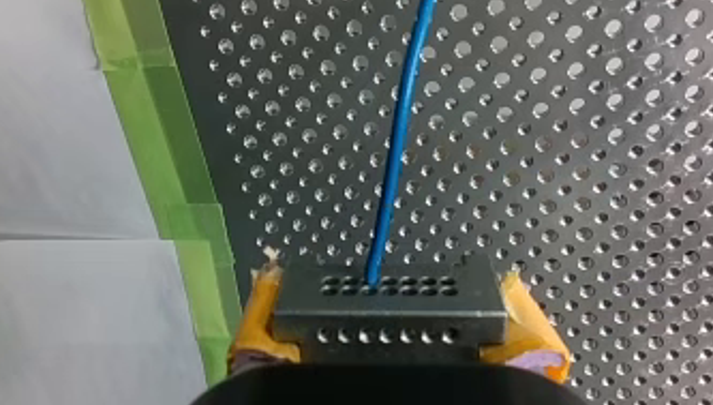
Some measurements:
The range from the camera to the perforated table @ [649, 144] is 36.0cm.
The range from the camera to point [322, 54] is 37.9cm.
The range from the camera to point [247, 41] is 38.6cm.
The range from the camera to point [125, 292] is 48.7cm.
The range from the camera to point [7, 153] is 45.8cm.
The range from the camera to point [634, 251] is 38.7cm.
